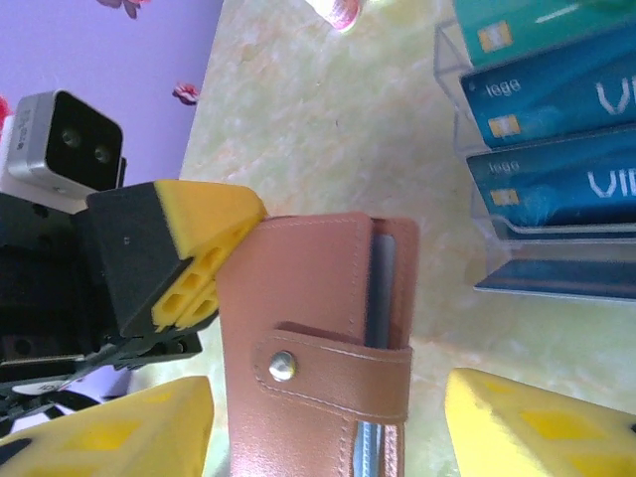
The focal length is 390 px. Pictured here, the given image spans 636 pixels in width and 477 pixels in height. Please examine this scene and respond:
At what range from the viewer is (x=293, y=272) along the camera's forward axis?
13.5 cm

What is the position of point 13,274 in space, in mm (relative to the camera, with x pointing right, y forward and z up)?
(-107, 133, -12)

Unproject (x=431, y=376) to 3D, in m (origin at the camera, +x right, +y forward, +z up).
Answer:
(0.067, 0.232, -0.083)

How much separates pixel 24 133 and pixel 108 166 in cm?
3.8

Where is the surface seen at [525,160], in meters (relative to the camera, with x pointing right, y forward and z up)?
(0.083, 0.156, 0.032)

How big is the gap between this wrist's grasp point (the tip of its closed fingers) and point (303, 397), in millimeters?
38

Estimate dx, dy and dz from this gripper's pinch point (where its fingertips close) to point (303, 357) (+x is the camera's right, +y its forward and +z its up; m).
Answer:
(-0.007, 0.034, -0.002)

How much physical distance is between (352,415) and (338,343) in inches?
0.86

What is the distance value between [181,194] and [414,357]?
175 mm

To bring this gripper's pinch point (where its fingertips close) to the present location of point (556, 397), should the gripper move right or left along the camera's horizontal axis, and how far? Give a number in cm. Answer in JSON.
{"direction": "right", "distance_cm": 4.3}

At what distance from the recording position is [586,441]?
6.1cm

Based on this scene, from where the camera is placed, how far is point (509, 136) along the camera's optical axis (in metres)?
0.162

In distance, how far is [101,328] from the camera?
14.9 centimetres

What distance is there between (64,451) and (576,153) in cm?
17.3

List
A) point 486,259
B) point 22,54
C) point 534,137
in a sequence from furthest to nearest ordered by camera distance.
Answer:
point 22,54, point 486,259, point 534,137

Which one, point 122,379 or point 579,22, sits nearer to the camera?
point 579,22

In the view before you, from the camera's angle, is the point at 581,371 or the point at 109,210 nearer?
the point at 109,210

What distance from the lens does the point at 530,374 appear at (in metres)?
0.196

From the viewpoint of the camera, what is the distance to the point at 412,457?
0.753 feet

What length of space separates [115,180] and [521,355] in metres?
0.231

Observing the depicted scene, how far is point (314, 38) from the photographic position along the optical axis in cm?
39.8

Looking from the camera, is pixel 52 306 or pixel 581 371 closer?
pixel 52 306

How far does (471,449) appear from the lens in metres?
0.080

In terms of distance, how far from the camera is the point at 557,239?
0.176m

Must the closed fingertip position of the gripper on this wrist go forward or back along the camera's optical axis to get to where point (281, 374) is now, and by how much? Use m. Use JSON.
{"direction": "forward", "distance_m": 0.036}

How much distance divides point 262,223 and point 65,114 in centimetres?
10.6

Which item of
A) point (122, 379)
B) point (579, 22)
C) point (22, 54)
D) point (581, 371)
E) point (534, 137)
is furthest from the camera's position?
point (122, 379)
